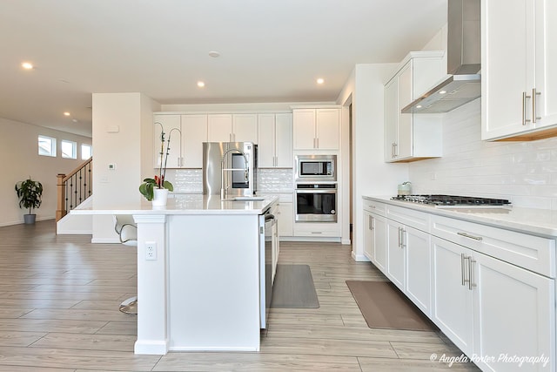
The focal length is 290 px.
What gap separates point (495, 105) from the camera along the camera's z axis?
176 centimetres

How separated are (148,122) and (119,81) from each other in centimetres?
94

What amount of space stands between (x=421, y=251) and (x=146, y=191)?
2066 millimetres

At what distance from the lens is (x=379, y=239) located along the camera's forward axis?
3.22m

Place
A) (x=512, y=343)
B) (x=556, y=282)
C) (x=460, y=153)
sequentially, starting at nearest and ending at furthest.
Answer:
(x=556, y=282) < (x=512, y=343) < (x=460, y=153)

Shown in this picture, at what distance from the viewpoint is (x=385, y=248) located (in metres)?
2.98

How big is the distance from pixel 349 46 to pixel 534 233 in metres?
2.98

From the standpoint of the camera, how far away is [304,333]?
2078mm

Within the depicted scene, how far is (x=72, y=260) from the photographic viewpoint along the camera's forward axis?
3996mm

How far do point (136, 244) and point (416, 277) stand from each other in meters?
2.20

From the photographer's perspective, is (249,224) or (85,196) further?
(85,196)

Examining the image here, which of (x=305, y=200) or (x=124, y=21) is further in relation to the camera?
(x=305, y=200)

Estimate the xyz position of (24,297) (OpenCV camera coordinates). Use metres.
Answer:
(-2.36, 1.04, 2.72)

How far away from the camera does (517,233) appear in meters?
1.25

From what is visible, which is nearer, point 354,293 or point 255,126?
point 354,293

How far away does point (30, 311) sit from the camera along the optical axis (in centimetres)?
244

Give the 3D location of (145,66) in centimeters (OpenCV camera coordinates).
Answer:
(-183, -164, 402)

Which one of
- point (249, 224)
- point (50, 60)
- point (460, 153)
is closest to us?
point (249, 224)

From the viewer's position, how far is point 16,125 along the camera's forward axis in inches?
292

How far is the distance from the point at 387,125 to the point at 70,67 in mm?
4381

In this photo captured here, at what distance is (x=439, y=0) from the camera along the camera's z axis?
2609 mm

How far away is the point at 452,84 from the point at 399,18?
1223mm

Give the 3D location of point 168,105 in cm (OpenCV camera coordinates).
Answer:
(-223, -162, 593)
